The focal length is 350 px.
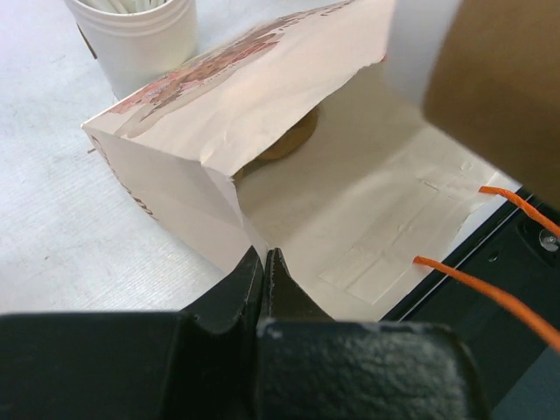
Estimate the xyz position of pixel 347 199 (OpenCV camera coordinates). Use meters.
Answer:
(0.070, -0.015, 0.345)

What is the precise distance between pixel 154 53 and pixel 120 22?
0.04 metres

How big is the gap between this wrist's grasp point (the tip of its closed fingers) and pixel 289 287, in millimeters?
54

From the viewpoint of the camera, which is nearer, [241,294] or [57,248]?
[241,294]

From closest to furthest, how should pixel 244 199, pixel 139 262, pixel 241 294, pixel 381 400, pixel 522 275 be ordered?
1. pixel 381 400
2. pixel 241 294
3. pixel 244 199
4. pixel 139 262
5. pixel 522 275

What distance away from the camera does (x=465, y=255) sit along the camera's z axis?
420 millimetres

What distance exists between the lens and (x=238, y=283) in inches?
3.92

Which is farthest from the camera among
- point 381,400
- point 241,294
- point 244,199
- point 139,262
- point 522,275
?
point 522,275

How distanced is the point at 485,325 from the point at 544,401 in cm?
10.4

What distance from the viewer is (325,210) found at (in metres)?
0.34

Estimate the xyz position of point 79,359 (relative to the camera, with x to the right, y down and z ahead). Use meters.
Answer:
(-0.018, 0.013, 0.031)

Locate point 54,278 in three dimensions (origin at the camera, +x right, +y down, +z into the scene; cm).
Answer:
(-22.5, 6.5, 34.2)

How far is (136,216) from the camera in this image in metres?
0.37

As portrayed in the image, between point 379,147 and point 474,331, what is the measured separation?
24.5 cm

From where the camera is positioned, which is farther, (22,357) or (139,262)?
(139,262)

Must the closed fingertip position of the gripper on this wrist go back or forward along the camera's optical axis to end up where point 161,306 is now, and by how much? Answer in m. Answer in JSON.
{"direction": "forward", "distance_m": 0.203}

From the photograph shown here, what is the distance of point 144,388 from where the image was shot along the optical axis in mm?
29

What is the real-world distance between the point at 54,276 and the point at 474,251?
0.48 m

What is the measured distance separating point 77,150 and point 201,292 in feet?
0.68

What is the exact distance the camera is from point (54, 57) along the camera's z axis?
396 millimetres

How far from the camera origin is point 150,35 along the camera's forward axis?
28.0 centimetres

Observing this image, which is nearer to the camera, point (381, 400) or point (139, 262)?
point (381, 400)

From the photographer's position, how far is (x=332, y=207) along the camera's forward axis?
1.118 feet

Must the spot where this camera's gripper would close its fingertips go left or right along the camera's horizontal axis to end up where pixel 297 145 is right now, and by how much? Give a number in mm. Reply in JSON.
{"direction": "right", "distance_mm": 25}

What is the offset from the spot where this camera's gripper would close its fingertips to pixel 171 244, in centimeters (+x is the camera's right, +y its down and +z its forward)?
(-10.9, 1.6, 21.8)

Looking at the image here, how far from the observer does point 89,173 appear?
372 mm

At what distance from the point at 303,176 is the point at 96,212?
22.2cm
